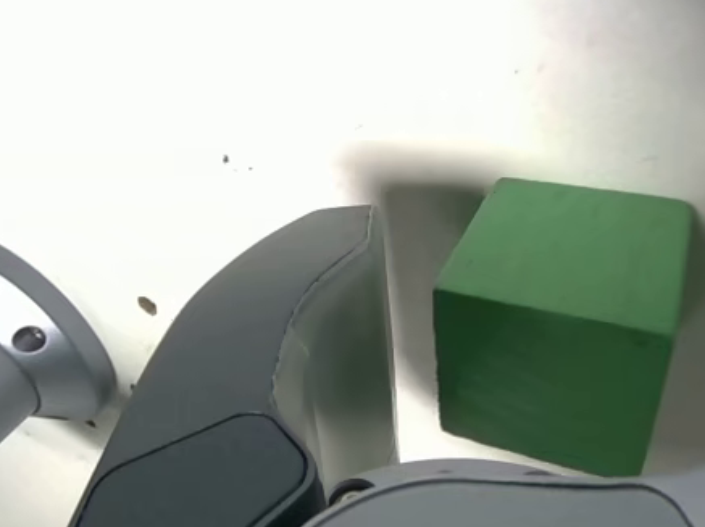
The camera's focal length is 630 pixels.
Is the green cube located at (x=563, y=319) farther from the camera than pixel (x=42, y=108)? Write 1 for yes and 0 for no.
0
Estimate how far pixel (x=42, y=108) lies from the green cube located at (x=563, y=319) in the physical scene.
17 centimetres
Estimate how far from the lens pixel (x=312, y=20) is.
13 centimetres
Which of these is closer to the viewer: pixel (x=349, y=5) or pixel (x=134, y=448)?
pixel (x=134, y=448)
